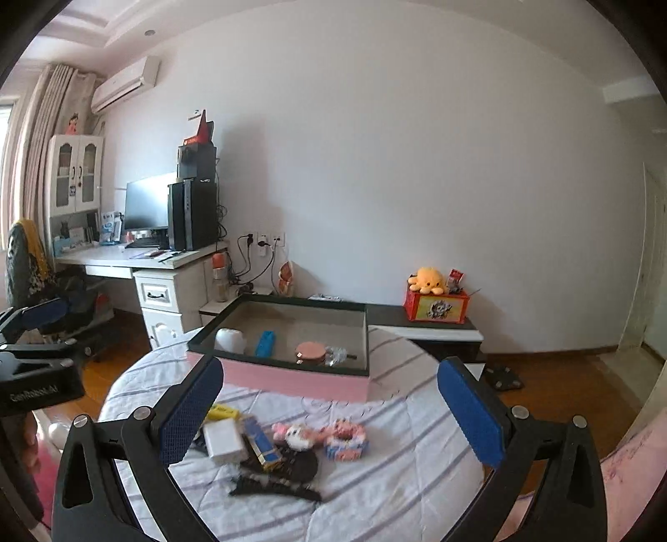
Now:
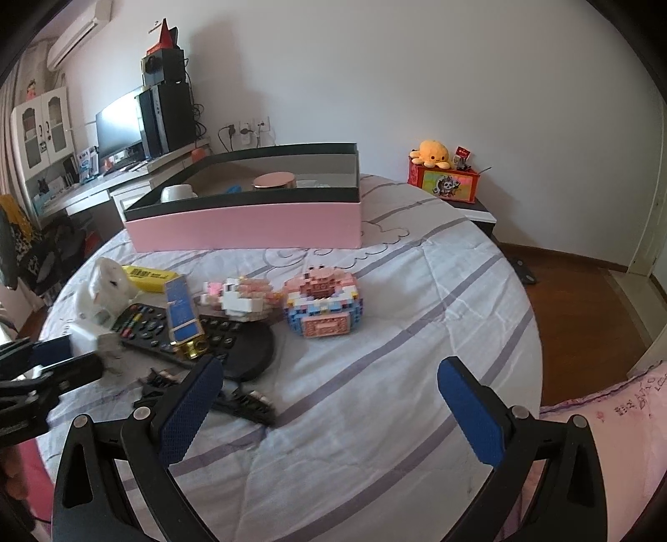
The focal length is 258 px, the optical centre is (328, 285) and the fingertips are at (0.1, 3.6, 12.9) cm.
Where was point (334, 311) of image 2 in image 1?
[353, 448]
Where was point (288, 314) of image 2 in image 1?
[327, 449]
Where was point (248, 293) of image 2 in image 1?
[305, 437]
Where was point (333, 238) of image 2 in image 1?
[349, 396]
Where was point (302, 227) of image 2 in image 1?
[328, 388]
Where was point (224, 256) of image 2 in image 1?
[272, 399]
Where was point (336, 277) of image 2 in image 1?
[353, 428]
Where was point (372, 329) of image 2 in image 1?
[372, 457]
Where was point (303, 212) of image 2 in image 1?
[331, 381]
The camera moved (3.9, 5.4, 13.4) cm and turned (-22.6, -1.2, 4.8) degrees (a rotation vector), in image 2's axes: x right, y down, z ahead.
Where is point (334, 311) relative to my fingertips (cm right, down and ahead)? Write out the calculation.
Same point in image 1: (353, 448)
Lens distortion: too large to triangulate
Depth ≈ 15.1 cm
Right of the camera = (x - centre x) · depth / focal length = (334 - 328) · 15.1 / 258 = 0.4 cm
Down from the camera = (y - centre y) · depth / focal length = (311 - 285) · 15.1 / 258 = 1.5 cm
From the fingertips = (right, down, depth) - fingertips = (0.4, 1.5, 15.1) - (0.1, 3.6, 12.9) = (0.3, -2.1, 2.2) cm
Is that point where the fingertips would close? no
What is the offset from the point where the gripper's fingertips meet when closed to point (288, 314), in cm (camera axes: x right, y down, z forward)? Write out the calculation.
Same point in image 1: (327, 449)
Lens distortion: large, but it mostly cancels out here
With the camera's turn undone = (327, 449) rotated by (22.6, 1.2, -4.8) degrees = (340, 329)
Shift in x = 340 - 288 = 52 px
Pixels from centre = 340 - 328 = 12 px
Depth = (focal length · move right - pixels from centre · move ahead) / shift = (258 · 3.9 - 12 · 13.4) / 52 = (1006.2 - 160.8) / 52 = 845.4 / 52 = 16.3 cm
Right of the camera = (x - centre x) · depth / focal length = (288 - 328) · 16.3 / 258 = -2.5 cm
Down from the camera = (y - centre y) · depth / focal length = (314 - 285) · 16.3 / 258 = 1.8 cm
From the fingertips = (right, down, depth) - fingertips = (-2.5, 1.8, 16.3) - (0.1, 3.6, 12.9) = (-2.6, -1.8, 3.4) cm
Is that point where the fingertips would close? no
